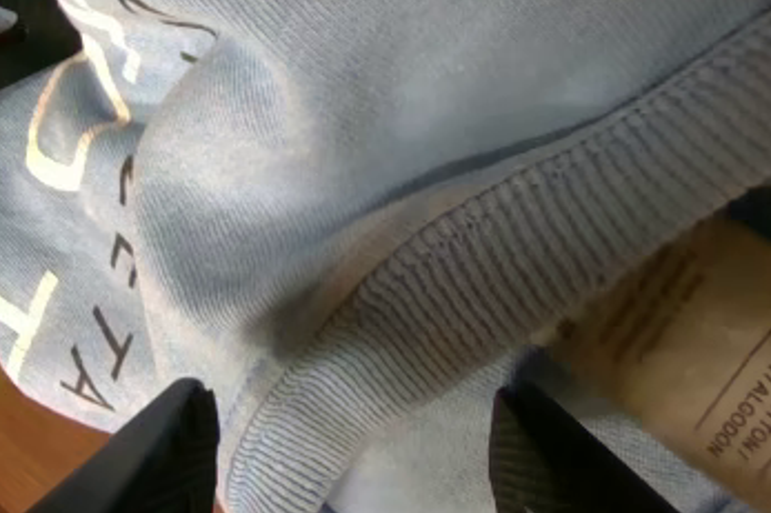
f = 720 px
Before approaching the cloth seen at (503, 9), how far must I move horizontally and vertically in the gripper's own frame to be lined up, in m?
Right: 0.018 m, up: 0.051 m.
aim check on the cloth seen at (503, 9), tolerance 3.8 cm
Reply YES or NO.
NO.
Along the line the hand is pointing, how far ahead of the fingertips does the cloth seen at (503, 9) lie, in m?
Approx. 0.012 m.
